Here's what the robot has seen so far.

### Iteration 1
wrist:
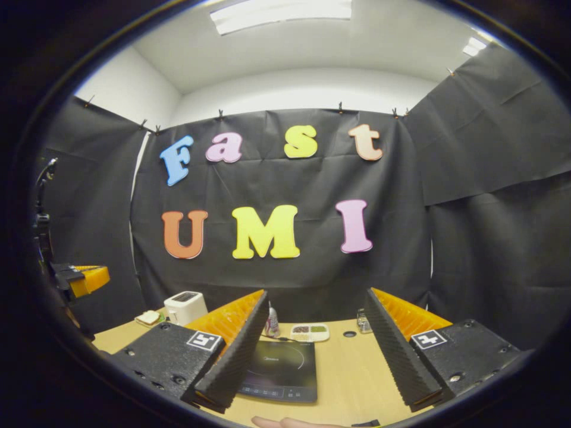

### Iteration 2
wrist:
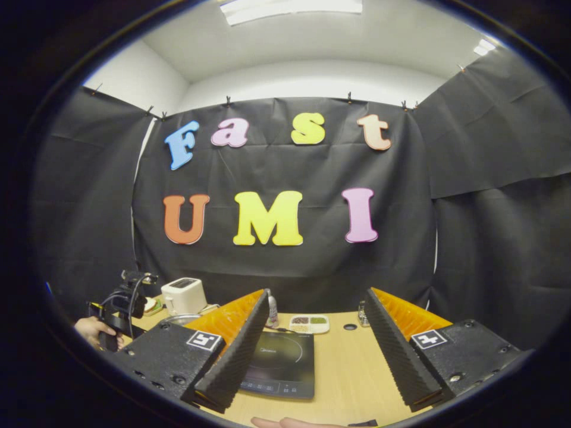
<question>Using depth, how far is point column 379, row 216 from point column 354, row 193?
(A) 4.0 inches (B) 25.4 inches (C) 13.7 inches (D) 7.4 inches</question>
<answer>(D) 7.4 inches</answer>
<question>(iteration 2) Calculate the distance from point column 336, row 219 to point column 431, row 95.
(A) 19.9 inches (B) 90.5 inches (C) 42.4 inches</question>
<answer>(C) 42.4 inches</answer>
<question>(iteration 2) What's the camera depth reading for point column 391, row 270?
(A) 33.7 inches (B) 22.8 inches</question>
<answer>(A) 33.7 inches</answer>
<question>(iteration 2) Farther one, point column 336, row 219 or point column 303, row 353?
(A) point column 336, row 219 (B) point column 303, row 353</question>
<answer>(A) point column 336, row 219</answer>
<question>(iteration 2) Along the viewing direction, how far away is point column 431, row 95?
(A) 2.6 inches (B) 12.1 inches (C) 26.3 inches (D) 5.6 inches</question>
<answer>(C) 26.3 inches</answer>
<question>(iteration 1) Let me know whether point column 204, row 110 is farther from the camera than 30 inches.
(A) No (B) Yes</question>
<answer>(B) Yes</answer>
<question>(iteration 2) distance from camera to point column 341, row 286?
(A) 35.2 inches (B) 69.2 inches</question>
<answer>(A) 35.2 inches</answer>
